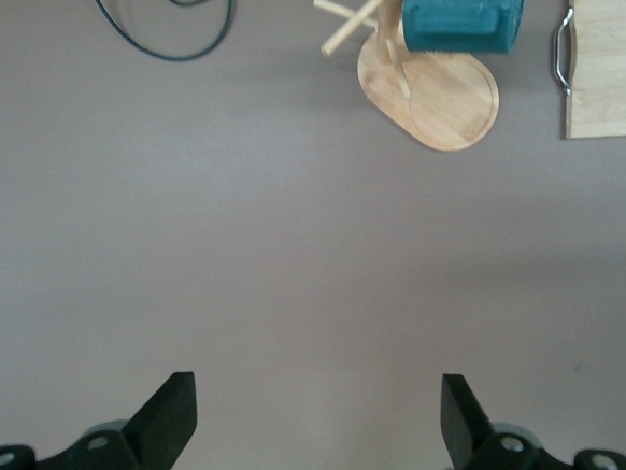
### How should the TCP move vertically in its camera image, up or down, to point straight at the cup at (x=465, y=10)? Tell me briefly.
Move the hand up.

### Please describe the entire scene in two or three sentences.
Two black gripper fingers extend into the lower corners of the view over a largely empty grey surface. Near the top, a teal mug hangs on a wooden stand with pegs and a rounded base, and a wooden board with a metal handle lies at the right edge. A dark cable curves across the upper left.

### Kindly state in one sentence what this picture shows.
The picture shows a gripper's view of a grey surface with a teal mug on a wooden peg stand, part of a wooden item with a metal handle, and a dark looped cable along the top.

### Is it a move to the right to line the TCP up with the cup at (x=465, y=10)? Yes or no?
Yes

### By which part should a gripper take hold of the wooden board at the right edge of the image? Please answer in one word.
Handle

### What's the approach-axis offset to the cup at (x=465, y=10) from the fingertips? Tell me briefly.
Roughly 22.2 centimetres ahead of the tips.

